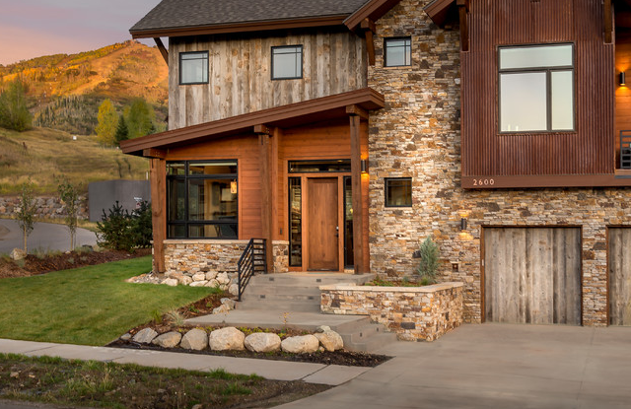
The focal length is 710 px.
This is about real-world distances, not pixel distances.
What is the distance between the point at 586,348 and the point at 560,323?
2.80 metres

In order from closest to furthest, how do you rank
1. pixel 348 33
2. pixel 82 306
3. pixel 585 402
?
pixel 585 402 < pixel 82 306 < pixel 348 33

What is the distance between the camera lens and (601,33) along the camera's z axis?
14.3 metres

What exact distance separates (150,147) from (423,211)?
6806 millimetres

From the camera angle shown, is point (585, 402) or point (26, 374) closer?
point (585, 402)

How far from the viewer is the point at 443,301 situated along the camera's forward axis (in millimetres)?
14020

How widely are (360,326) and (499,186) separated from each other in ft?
14.7

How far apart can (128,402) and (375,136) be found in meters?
9.41

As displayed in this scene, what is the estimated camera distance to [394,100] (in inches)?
645

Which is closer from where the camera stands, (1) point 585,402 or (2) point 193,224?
(1) point 585,402

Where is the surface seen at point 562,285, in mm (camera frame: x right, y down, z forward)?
(5372, 1765, 15043)

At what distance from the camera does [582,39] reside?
47.3ft

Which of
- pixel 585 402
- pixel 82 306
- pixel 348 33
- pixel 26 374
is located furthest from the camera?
pixel 348 33

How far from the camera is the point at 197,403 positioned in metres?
8.81

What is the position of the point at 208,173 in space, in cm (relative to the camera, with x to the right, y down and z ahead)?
(-266, -78, 1800)

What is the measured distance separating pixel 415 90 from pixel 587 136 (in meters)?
4.05

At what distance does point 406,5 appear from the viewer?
16.5 m

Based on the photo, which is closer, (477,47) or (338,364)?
(338,364)

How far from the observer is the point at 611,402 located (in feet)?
28.3

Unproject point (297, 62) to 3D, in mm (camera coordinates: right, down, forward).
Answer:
(-463, -3671, 18240)

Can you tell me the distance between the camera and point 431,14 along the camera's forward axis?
1518 centimetres

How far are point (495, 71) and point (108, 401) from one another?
1034 cm

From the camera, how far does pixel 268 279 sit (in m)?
16.3
